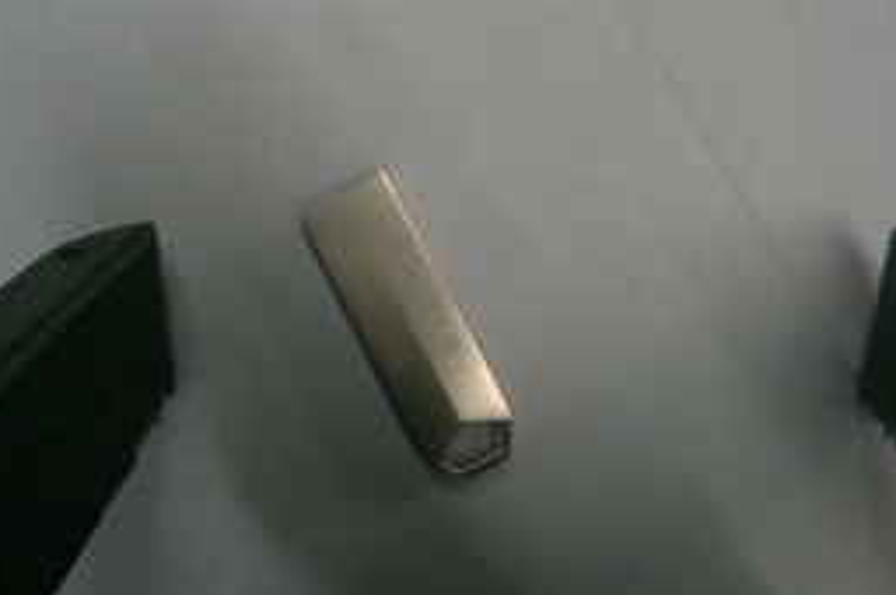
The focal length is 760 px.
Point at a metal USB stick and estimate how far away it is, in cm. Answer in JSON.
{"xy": [407, 320], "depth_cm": 9.7}
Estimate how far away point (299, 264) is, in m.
0.100
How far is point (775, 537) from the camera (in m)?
0.097
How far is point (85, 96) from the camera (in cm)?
10.3
